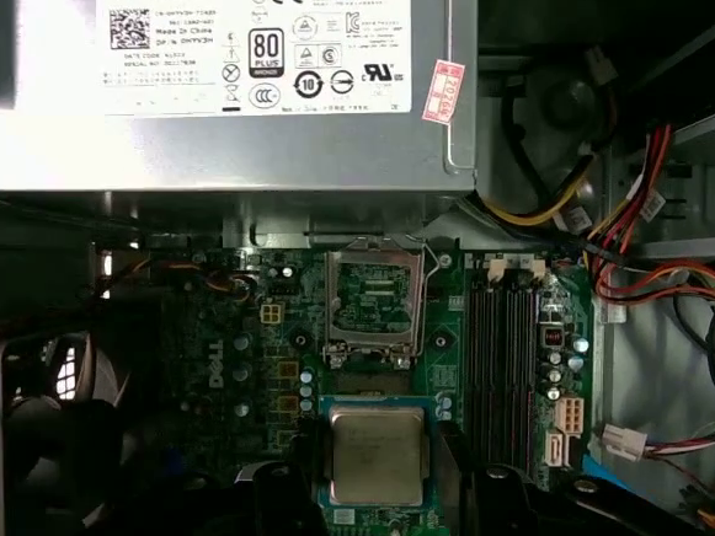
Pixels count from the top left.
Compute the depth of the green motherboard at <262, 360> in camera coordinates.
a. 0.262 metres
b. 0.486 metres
a

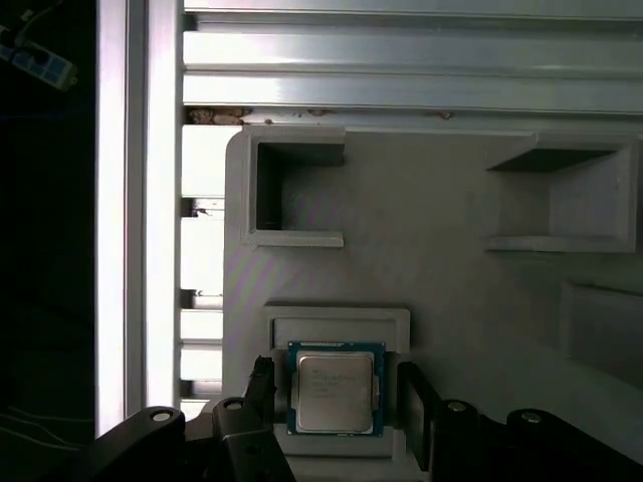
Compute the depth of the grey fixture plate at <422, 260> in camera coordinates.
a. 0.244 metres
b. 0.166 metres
b

